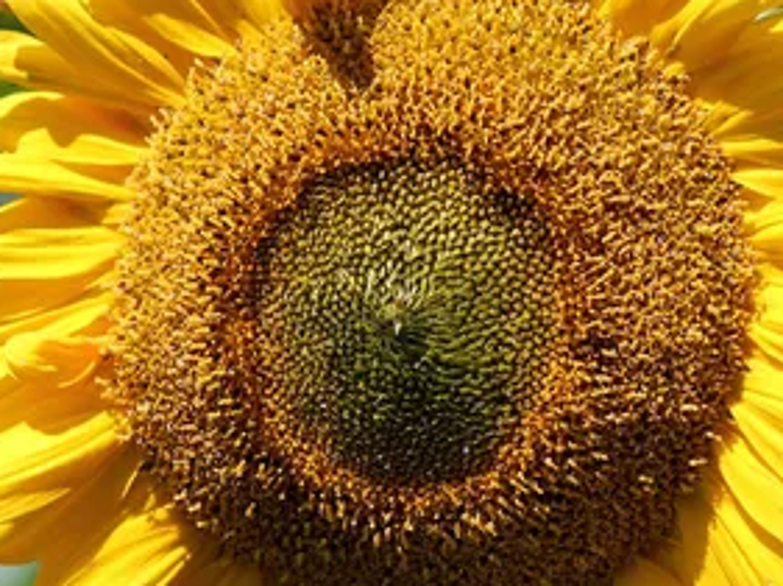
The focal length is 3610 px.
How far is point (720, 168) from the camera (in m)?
0.642
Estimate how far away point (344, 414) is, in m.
0.656
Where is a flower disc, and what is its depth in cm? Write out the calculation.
Pixel: (436, 299)
Opposite edges: (274, 579), (597, 15)
Size in the image = sqrt((597 - 274)^2 + (579 - 15)^2) = 650 px
Real size ≈ 11.7 cm
Distance = focal length * real size / size in the image = 3610 * 11.7 / 650 = 65.0 cm
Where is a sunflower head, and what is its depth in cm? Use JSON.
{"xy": [444, 269], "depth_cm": 65.1}
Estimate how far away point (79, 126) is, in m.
0.658
